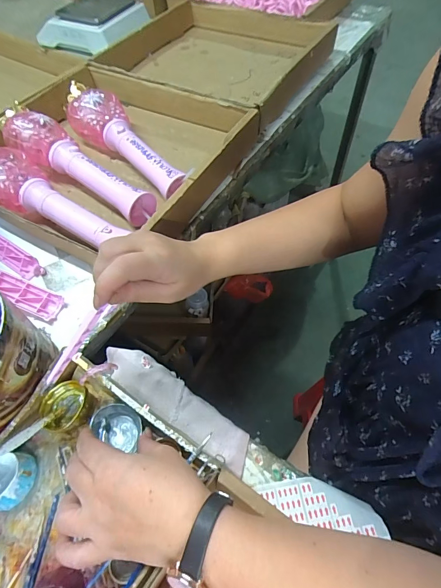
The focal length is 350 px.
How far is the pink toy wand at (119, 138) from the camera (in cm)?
55.1
